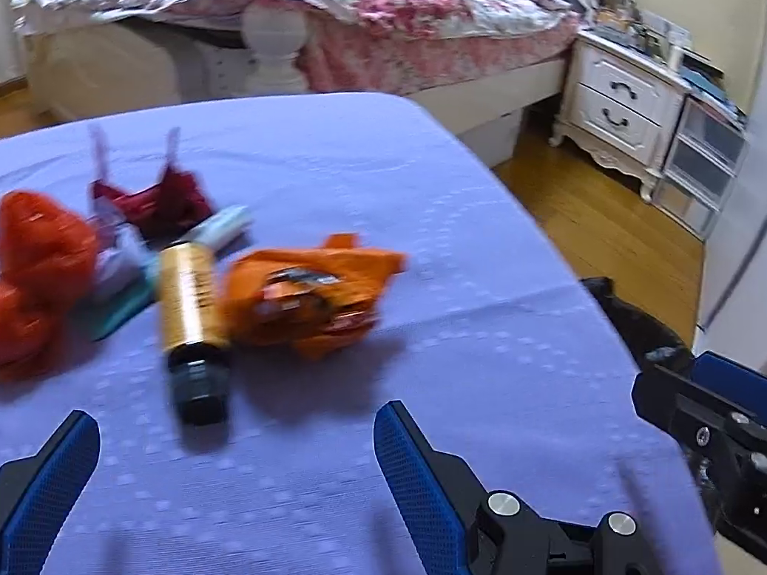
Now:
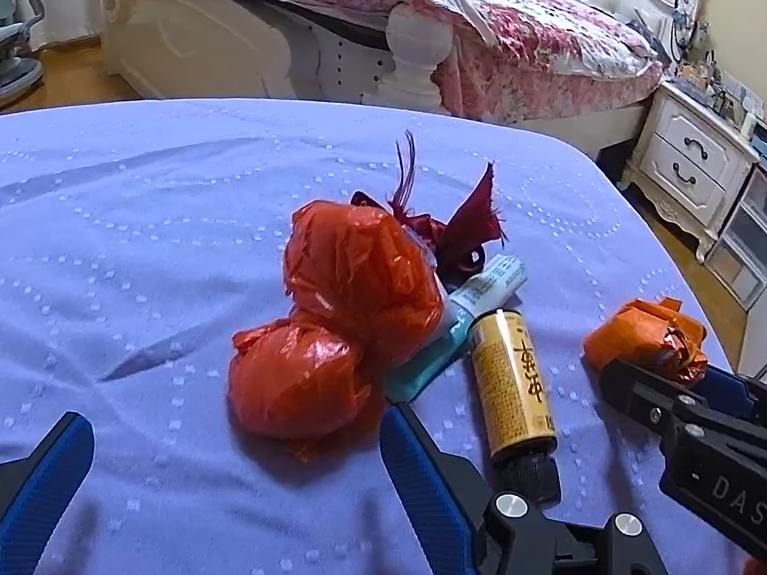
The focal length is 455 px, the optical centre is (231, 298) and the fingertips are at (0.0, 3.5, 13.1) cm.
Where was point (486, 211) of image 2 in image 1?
[174, 170]
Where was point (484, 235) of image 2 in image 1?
[179, 193]
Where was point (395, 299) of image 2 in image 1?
[44, 252]
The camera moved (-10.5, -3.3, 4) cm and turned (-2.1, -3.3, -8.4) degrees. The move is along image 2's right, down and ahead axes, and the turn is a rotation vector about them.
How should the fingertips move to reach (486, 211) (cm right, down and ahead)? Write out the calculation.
Match in image 1: (174, 170)
Lens distortion: too large to triangulate
Depth by eye ≈ 15.8 cm
Right of the camera ≈ 10.1 cm
Down from the camera ≈ -3.5 cm
Offset = (right, down, depth) − fingertips = (10.1, -3.5, 15.8) − (0.0, 3.5, 13.1) = (10.1, -7.0, 2.7) cm
If I closed now, would that point be between the fingertips? no
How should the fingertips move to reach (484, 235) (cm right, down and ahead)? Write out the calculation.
Match in image 1: (179, 193)
Lens distortion: too large to triangulate
Depth by eye ≈ 16.5 cm
Right of the camera ≈ 10.4 cm
Down from the camera ≈ -2.6 cm
Offset = (right, down, depth) − fingertips = (10.4, -2.6, 16.5) − (0.0, 3.5, 13.1) = (10.4, -6.1, 3.4) cm
If I closed now, would that point be between the fingertips? no
